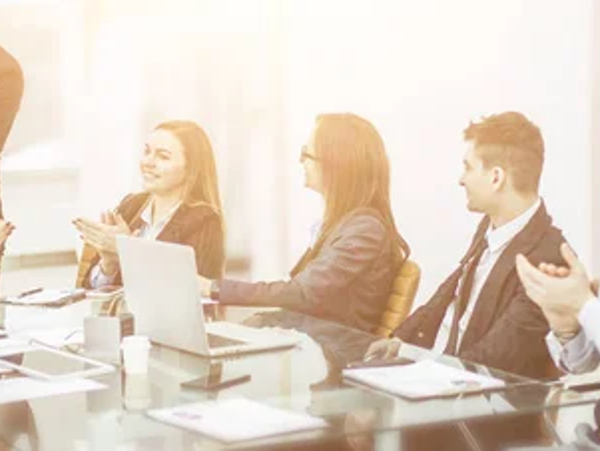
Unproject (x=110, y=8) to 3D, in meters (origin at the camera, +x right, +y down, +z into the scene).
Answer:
(-0.81, -0.92, 6.63)

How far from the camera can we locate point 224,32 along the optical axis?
7023 millimetres

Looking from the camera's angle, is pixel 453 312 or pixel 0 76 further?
pixel 0 76

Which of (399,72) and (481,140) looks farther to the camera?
(399,72)

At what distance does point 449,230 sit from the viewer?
6.35 meters

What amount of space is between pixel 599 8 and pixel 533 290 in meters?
2.60

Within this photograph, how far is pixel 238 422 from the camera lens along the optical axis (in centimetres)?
283

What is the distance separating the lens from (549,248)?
12.1ft

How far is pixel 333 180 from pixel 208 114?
2704 mm

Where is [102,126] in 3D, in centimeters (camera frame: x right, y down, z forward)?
(-84, -42, 658)

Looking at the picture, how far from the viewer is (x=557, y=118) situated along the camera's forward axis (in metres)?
5.73

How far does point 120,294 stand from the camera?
459 cm

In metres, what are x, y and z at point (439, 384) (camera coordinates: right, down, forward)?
(0.28, 0.32, 3.14)

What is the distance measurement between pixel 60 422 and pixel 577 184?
124 inches

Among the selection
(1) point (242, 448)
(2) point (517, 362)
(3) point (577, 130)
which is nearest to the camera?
(1) point (242, 448)

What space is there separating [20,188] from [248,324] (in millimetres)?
2627

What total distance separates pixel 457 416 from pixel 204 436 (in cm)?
49

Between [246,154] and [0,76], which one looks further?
[246,154]

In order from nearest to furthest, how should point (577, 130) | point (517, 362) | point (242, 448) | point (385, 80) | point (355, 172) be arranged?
point (242, 448) → point (517, 362) → point (355, 172) → point (577, 130) → point (385, 80)

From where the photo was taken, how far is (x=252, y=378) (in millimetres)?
3296

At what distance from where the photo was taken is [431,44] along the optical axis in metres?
6.37

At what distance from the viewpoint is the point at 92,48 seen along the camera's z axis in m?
6.54

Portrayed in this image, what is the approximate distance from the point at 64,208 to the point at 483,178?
3012 mm
